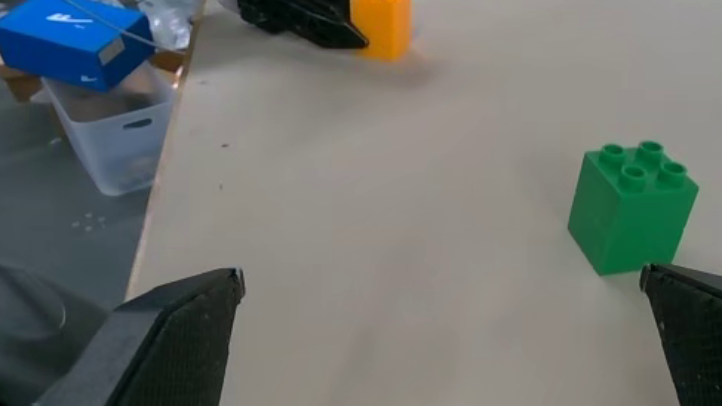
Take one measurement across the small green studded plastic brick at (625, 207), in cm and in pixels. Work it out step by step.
Physical span ≈ 4.0 cm
Edges: (576, 196), (685, 222)
Span in the image = √((685 - 576)² + (222 - 196)²) = 112 px
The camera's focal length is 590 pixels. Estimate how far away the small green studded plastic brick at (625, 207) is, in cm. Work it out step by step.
Depth = focal length × physical span / span in the image = 590 × 4.0 / 112 = 21.1 cm
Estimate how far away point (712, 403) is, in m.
0.082
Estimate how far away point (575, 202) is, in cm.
23.1
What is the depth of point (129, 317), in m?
0.072
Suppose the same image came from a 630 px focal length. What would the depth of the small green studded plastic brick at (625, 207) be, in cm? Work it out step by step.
Depth = focal length × physical span / span in the image = 630 × 4.0 / 112 = 22.5 cm
